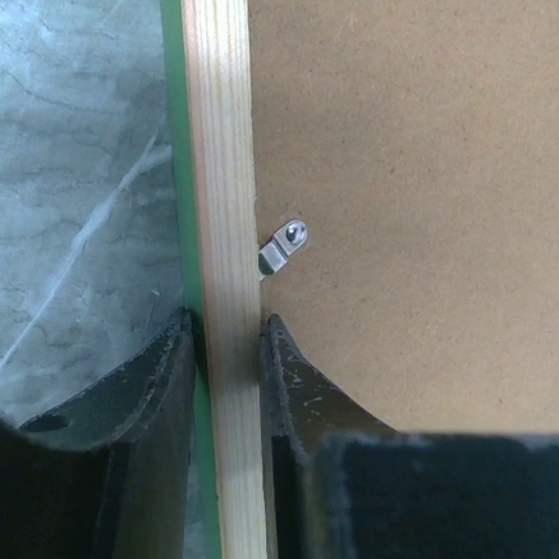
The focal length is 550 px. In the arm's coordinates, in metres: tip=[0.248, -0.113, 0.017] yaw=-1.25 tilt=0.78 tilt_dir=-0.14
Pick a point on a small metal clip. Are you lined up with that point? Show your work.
Small metal clip: pixel (291, 236)
Spot straight below the gripper: (231, 322)
Gap right in the picture ~ 0.017 m
Gap up in the picture ~ 0.023 m
Picture right, in the arm's axes = (cos(yaw), sin(yaw)) = (cos(-1.25), sin(-1.25)) = (0.315, -0.949)
Picture up, in the arm's axes = (-sin(yaw), cos(yaw)) = (0.949, 0.315)
Move = gap right * picture right + gap up * picture up = 0.017 * (0.315, -0.949) + 0.023 * (0.949, 0.315) = (0.027, -0.009) m
New position = tip + move = (0.248, -0.113) + (0.027, -0.009) = (0.275, -0.122) m
Distance to move = sqrt(0.027**2 + (-0.009)**2) = 0.028 m
Lined up (within 0.02 m)? 0.028 >= 0.02, so no
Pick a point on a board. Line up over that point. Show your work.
Board: pixel (525, 104)
Spot straight below the gripper: (231, 322)
Gap right in the picture ~ 0.097 m
Gap up in the picture ~ 0.060 m
Picture right, in the arm's axes = (cos(yaw), sin(yaw)) = (cos(-1.25), sin(-1.25)) = (0.315, -0.949)
Picture up, in the arm's axes = (-sin(yaw), cos(yaw)) = (0.949, 0.315)
Move = gap right * picture right + gap up * picture up = 0.097 * (0.315, -0.949) + 0.060 * (0.949, 0.315) = (0.087, -0.073) m
New position = tip + move = (0.248, -0.113) + (0.087, -0.073) = (0.335, -0.186) m
Distance to move = sqrt(0.087**2 + (-0.073)**2) = 0.114 m
Lined up to begin with (within 0.02 m)? 0.114 >= 0.02, so no
